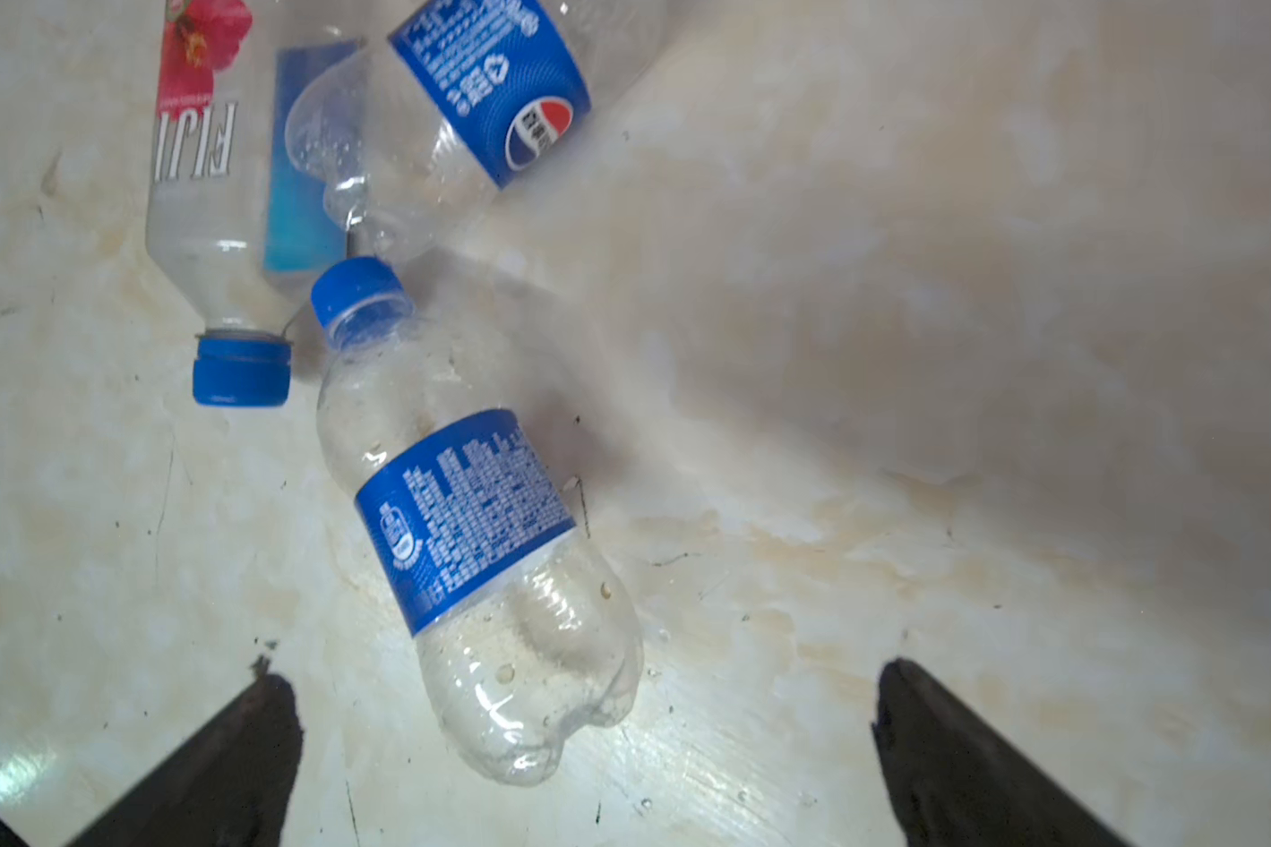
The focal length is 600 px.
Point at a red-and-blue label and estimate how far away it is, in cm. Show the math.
Location: (481, 47)
Edge pixels: (440, 109), (552, 24)
Size in the image = √((552 - 440)² + (109 - 24)²) = 141 px
Actual size ≈ 4.0 cm
Depth = focal length × actual size / size in the image = 600 × 4.0 / 141 = 17.0 cm
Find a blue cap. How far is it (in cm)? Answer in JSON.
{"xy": [243, 372], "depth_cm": 20.6}
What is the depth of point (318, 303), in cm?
20.7
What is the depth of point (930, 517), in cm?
18.9
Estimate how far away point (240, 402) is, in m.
0.206
